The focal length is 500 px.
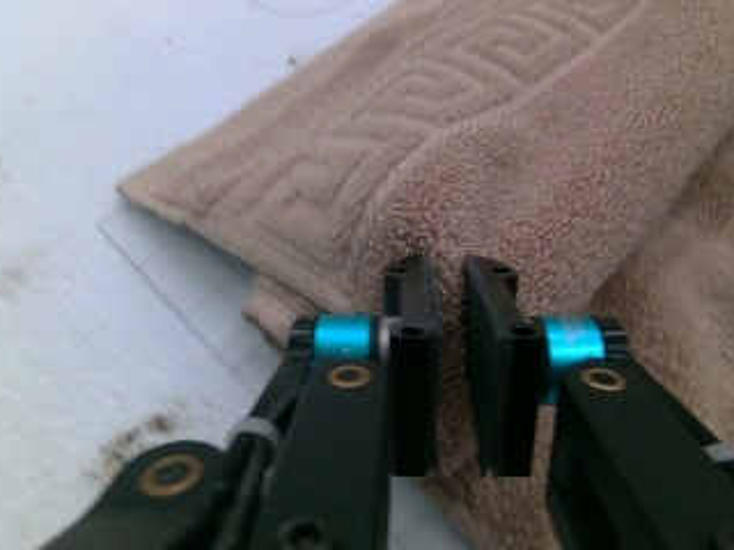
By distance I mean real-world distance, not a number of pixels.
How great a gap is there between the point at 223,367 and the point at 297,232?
0.041 meters

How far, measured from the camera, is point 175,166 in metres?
0.171

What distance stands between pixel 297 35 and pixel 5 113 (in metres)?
0.115

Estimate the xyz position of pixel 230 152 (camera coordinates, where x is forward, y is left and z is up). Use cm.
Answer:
(17.1, 4.6, 4.1)

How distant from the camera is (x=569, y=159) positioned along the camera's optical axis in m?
0.128

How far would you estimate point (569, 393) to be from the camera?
66 mm

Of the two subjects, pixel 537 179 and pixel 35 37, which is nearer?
pixel 537 179

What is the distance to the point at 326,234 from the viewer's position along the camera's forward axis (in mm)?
120

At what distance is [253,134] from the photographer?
17.6cm

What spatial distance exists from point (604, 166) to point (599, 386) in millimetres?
80

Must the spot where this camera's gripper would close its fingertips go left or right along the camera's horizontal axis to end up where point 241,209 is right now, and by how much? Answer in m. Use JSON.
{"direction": "left", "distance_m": 0.051}

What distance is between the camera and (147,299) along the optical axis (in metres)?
0.146

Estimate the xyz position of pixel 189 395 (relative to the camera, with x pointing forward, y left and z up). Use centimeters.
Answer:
(13.0, 4.5, -3.1)

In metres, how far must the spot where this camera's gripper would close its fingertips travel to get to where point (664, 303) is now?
0.062

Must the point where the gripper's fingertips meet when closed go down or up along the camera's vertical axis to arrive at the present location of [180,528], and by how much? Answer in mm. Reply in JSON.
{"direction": "down", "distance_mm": 17}

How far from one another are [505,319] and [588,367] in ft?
0.048

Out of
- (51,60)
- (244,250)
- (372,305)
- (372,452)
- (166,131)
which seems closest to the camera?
(372,452)

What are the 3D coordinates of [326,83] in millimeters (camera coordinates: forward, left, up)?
(186, 15, 71)

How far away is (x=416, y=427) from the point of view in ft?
0.258

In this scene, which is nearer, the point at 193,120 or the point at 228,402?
the point at 228,402

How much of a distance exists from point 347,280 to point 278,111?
0.095m

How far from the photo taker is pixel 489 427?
79mm

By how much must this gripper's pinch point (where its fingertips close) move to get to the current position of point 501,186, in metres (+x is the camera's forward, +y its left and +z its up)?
(0.009, -0.017, 0.029)

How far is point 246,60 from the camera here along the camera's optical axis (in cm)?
20.7

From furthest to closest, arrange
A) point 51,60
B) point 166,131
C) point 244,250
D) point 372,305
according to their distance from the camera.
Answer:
point 51,60 → point 166,131 → point 244,250 → point 372,305

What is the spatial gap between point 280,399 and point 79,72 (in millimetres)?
196

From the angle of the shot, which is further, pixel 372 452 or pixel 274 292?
pixel 274 292
